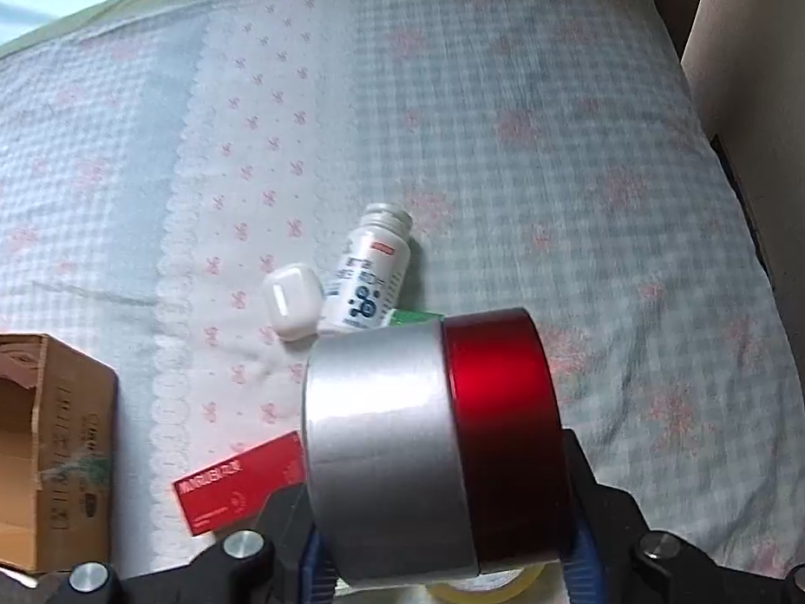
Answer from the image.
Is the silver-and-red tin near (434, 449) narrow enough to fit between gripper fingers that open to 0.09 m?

Yes.

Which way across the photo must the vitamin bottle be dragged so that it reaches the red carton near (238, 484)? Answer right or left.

Left.

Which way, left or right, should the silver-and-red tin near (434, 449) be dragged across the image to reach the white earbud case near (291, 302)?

Left.

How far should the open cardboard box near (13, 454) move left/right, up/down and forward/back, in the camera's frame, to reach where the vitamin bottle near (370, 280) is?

0.338 m right, 0.150 m up and 0.014 m forward.

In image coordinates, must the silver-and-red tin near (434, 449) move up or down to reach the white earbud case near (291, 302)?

Up.

